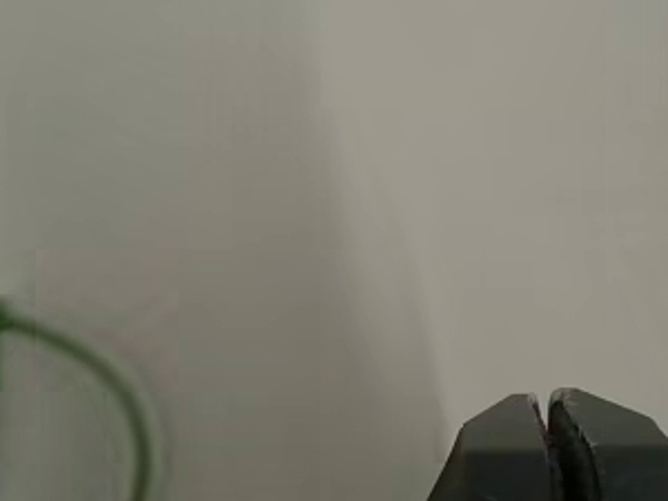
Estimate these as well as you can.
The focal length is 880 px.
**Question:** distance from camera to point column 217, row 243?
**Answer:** Looks like 14.3 cm.

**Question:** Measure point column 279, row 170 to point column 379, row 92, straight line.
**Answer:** Around 3.0 cm, point to point.

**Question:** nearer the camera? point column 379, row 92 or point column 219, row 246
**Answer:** Point column 219, row 246 is closer to the camera.

